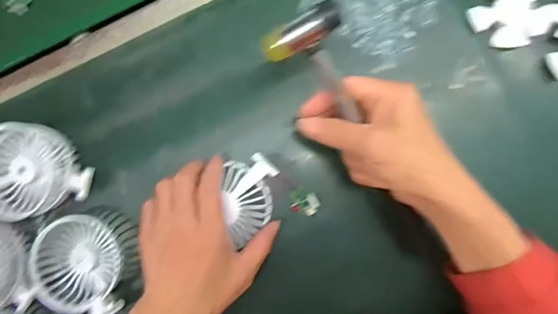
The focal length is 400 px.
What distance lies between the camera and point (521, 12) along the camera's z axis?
410 mm

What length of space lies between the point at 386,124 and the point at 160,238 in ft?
0.678

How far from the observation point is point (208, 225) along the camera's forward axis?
338 millimetres

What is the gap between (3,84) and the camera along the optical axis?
1.402 feet

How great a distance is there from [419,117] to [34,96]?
15.14 inches

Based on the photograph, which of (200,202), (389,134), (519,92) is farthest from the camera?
(519,92)

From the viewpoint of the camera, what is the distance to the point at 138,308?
342mm

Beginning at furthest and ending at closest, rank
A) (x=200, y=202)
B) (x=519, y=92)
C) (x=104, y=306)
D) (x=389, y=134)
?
(x=519, y=92) > (x=104, y=306) > (x=200, y=202) > (x=389, y=134)

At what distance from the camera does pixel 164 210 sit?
1.142 ft

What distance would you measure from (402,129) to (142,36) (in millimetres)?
284

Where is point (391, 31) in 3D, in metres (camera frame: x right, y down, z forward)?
(0.112, -0.126, 0.412)

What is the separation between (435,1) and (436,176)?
0.212 meters

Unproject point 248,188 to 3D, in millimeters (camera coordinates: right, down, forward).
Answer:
(-31, 30, 387)

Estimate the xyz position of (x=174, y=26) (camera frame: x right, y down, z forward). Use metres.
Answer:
(-0.112, -0.139, 0.415)

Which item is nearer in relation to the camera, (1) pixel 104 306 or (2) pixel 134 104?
(1) pixel 104 306

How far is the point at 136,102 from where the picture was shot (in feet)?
1.382

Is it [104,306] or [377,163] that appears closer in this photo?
[377,163]

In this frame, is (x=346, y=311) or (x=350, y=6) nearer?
(x=350, y=6)

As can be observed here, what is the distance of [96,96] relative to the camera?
16.33 inches

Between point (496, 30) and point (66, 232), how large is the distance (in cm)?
48.3

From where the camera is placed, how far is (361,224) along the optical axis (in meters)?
0.454

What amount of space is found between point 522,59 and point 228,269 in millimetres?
348

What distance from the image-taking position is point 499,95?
423 mm
